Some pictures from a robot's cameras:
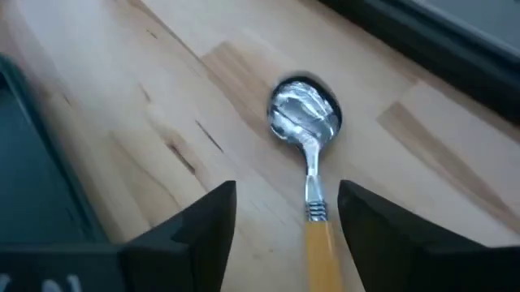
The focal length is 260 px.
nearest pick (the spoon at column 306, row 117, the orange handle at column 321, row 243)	orange handle
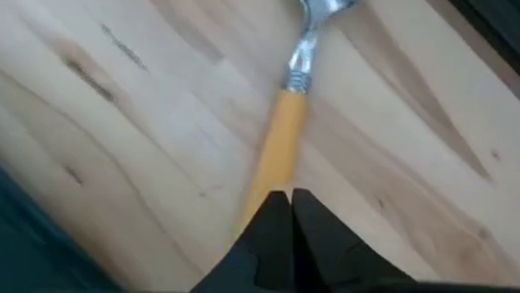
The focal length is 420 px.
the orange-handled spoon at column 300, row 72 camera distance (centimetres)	20.5
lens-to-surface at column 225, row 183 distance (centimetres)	20.0
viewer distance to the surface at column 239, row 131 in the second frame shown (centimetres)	20.1
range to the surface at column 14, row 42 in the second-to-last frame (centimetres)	25.2
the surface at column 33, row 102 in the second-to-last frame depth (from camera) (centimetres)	20.1
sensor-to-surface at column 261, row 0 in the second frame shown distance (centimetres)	20.4
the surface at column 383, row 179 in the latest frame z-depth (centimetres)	20.9
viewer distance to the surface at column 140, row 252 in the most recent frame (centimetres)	19.4
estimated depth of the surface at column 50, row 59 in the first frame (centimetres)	23.5
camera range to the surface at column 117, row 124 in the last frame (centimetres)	19.4
